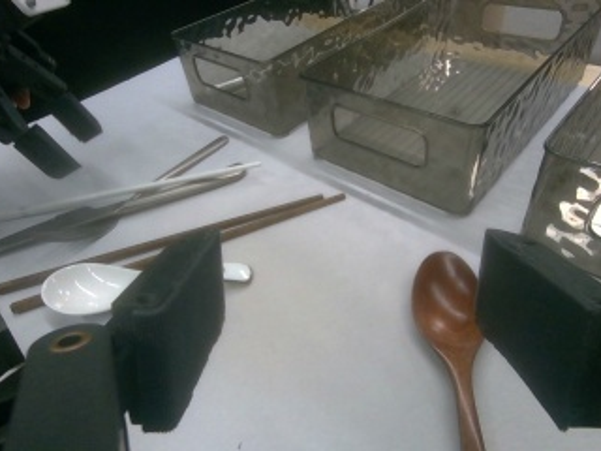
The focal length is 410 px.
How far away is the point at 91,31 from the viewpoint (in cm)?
93.4

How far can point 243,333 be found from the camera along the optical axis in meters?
0.251

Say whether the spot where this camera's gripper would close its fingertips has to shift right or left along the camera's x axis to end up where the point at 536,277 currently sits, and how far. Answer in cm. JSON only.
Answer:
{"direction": "right", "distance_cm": 3.3}

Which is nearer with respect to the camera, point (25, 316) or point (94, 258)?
point (25, 316)

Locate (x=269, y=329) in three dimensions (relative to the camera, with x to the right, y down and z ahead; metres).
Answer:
(-0.019, 0.064, 0.250)

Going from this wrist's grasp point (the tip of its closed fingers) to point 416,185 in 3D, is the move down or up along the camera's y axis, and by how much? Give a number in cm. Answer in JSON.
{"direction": "up", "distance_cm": 3.7}

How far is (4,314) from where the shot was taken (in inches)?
11.41

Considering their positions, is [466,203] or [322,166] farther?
[322,166]

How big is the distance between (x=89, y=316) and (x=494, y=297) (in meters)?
0.256

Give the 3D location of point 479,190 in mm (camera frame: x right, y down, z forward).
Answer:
(128, -25, 288)

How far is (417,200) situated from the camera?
1.021 feet

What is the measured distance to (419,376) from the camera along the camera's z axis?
0.217 metres

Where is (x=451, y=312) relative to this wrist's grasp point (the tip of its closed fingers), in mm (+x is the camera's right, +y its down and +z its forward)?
(71, 42, 111)

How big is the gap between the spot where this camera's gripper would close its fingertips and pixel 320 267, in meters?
0.168

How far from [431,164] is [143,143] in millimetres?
296

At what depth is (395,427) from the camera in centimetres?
20.0

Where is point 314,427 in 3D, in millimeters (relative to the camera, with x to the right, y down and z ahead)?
(7, 102, 206)

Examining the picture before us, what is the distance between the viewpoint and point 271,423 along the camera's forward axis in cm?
21.1

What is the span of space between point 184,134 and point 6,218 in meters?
0.178

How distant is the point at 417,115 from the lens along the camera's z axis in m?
0.259

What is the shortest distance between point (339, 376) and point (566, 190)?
0.164 meters

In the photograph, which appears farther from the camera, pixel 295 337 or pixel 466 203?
pixel 466 203

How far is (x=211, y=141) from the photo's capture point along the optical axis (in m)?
0.413

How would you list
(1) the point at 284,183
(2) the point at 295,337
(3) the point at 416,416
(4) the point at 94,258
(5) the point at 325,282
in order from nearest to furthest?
(3) the point at 416,416
(2) the point at 295,337
(5) the point at 325,282
(4) the point at 94,258
(1) the point at 284,183

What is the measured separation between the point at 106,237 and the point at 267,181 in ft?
0.454

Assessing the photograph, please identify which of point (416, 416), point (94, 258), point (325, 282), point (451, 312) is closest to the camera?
point (416, 416)

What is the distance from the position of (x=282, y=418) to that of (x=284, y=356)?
0.114ft
